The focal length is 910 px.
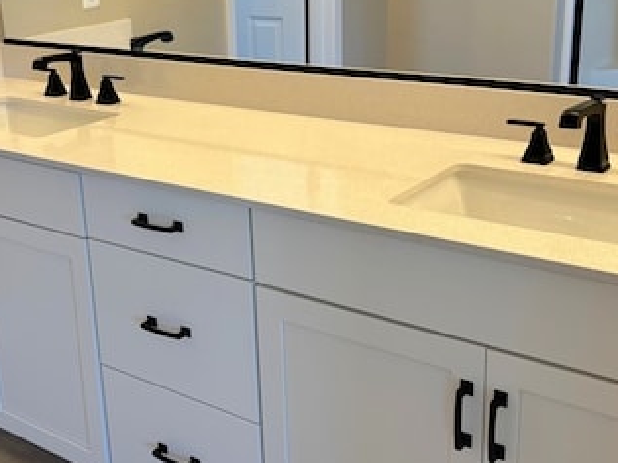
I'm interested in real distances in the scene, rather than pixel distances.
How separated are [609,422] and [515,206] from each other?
0.50 m

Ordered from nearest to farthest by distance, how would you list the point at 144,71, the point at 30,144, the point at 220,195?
the point at 220,195
the point at 30,144
the point at 144,71

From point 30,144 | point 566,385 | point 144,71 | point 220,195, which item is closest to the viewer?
point 566,385

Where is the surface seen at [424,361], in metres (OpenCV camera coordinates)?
(0.18, 0.21, 1.52)

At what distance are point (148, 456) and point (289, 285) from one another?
63 centimetres

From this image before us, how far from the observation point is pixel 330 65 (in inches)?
83.1

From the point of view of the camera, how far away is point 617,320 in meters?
1.32

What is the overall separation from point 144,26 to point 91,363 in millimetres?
974

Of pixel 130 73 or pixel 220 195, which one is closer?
pixel 220 195

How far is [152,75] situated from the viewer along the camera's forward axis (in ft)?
8.03

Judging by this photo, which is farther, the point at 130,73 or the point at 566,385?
the point at 130,73

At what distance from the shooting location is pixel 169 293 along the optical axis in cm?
182

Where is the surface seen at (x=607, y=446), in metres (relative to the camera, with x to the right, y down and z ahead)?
(0.43, 0.31, 1.39)

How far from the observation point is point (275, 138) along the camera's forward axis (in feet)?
6.62

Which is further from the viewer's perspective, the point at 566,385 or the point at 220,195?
the point at 220,195

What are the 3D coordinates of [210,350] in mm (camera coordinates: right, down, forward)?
(-195, 234, 1801)

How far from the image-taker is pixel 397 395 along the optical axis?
157 centimetres

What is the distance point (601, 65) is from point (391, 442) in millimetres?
812

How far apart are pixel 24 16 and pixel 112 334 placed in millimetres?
1202

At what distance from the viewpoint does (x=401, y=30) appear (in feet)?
6.46

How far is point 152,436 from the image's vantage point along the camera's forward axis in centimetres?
198

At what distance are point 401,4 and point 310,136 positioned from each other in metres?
0.34

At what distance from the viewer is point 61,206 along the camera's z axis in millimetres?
1935
